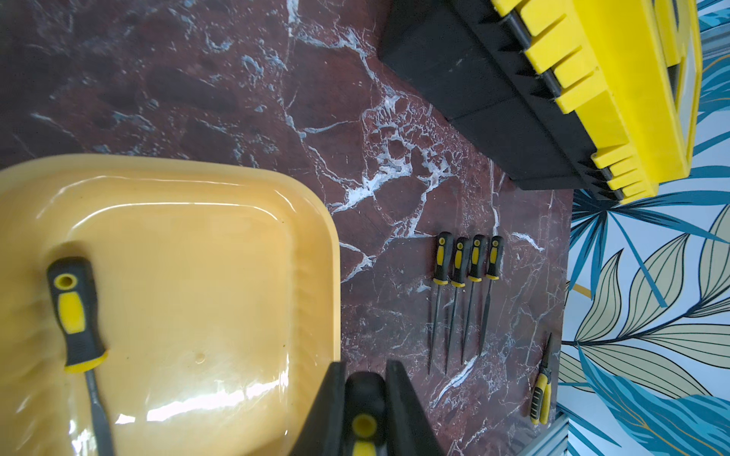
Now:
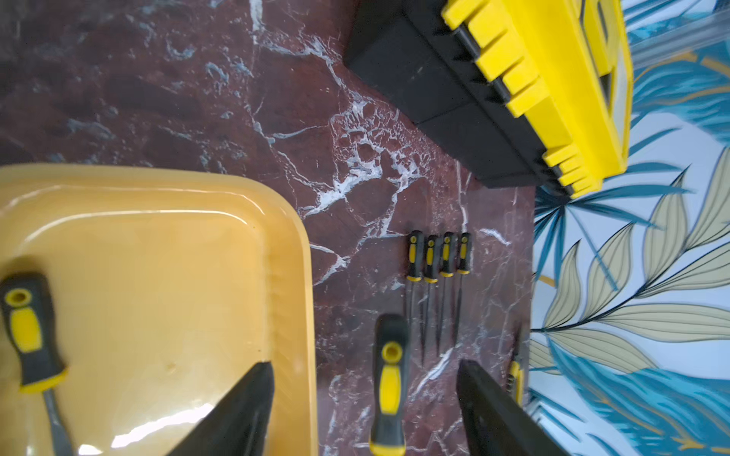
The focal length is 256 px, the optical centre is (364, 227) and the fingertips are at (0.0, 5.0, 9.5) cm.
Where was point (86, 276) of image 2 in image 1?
[127, 263]
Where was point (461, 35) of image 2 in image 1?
[512, 22]
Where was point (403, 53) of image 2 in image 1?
[442, 44]
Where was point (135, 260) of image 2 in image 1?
[171, 250]
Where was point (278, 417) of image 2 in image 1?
[298, 411]
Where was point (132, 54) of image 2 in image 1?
[174, 47]
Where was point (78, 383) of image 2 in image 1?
[116, 366]
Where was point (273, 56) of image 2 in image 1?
[307, 49]
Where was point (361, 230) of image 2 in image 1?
[388, 229]
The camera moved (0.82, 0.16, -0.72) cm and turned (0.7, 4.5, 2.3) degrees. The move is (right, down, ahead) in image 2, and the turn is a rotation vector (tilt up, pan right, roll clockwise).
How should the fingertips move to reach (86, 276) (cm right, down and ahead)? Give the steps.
Same point in image 1: (127, 263)
Lens distortion: small
Corrected for the turn = (127, 263) rotated by (-0.7, -4.5, -2.3) degrees = (88, 280)
Shift in y = 280 - 276 = 4 px, too small to triangulate
Estimated depth ≈ 15.5 cm
Right of the camera ≈ -16.9 cm
Down from the camera ≈ 2.8 cm
From the fingertips = (right, down, depth) - fingertips = (-16.9, 2.8, 15.5) - (0.0, 5.0, 9.5) = (-16.9, -2.2, 6.0) cm
Would closing now pinch that exact spot? no
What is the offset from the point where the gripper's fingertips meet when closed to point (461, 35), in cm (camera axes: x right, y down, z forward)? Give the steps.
Same point in image 1: (512, 22)
Lens distortion: small
Corrected for the turn = (512, 22) rotated by (-0.7, -4.5, -2.3) degrees = (477, 30)
Shift in x = 477 - 461 = 16 px
Pixels from centre = 477 - 364 = 113 px
Depth = (focal length × move right - pixels from centre × move ahead) / shift = (256 × 0.82 - 113 × (-0.72)) / 16 = (209.92 - (-81.36)) / 16 = 291.28 / 16 = 18.2 cm
Right of the camera ≈ 6.9 cm
Down from the camera ≈ -12.8 cm
From the fingertips = (right, down, depth) - fingertips = (6.9, -12.8, 18.2) - (0.0, 5.0, 9.5) = (6.9, -17.8, 8.7) cm
Would closing now pinch that exact spot? no
